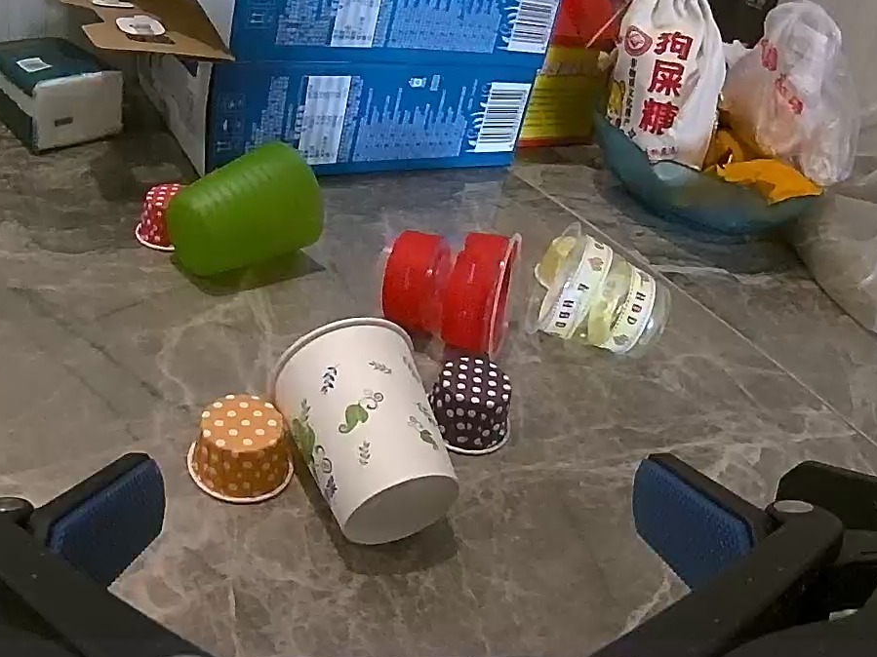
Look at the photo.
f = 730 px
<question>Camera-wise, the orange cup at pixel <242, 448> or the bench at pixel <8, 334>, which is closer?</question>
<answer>The orange cup.</answer>
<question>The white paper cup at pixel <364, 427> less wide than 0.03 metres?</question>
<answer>No</answer>
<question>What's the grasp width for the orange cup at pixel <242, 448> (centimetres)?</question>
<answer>Looks like 4.5 centimetres.</answer>
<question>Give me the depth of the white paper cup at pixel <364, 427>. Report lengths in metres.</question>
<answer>Somewhere near 0.292 metres.</answer>
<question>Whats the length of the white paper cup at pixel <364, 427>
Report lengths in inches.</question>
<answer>I make the white paper cup at pixel <364, 427> about 3.9 inches.</answer>
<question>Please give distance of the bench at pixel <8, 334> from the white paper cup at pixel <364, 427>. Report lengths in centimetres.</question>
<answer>Estimated: 22.4 centimetres.</answer>
